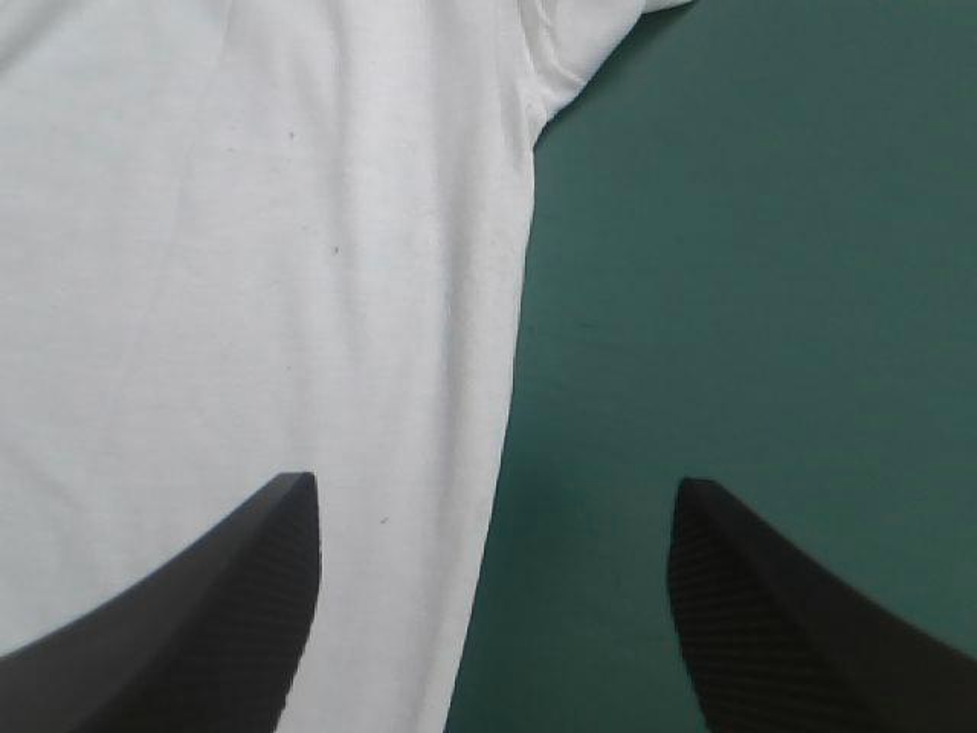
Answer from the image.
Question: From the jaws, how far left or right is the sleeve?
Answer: 3.4 cm right or so.

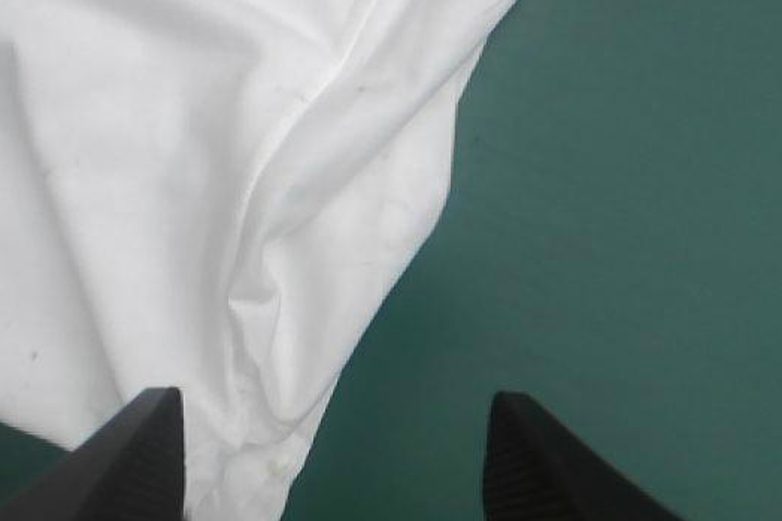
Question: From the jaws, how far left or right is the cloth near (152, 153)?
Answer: 6.6 cm left or so.

